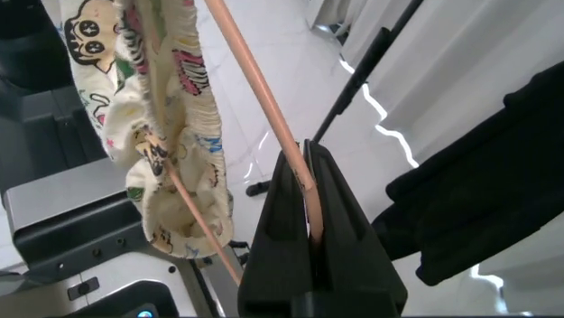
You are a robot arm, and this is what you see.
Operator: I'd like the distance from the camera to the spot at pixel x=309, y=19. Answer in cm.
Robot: 190.0
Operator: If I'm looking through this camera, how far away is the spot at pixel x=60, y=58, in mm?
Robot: 348
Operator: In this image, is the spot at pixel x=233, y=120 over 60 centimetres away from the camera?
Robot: yes
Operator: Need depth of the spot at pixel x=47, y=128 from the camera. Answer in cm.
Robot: 34.4
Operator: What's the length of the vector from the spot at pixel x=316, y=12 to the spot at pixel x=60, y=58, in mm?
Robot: 1759
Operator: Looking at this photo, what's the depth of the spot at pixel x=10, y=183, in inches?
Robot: 12.2
